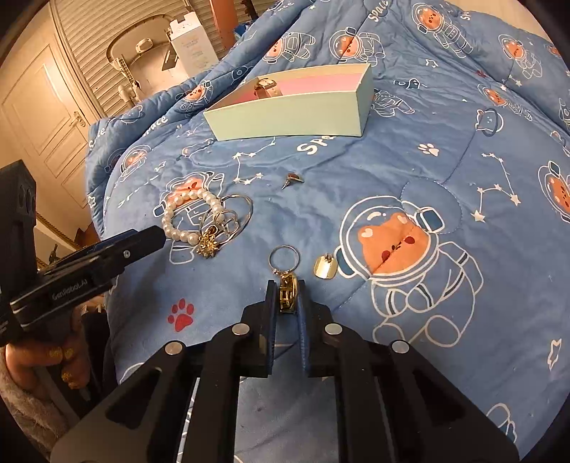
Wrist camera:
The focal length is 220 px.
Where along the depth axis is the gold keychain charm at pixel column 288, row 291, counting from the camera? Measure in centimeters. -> 12.0
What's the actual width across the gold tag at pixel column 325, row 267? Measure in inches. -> 0.5
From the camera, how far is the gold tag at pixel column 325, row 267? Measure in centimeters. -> 12.7
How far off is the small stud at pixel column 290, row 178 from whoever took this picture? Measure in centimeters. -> 17.8
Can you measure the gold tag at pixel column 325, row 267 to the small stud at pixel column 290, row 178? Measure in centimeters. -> 8.4
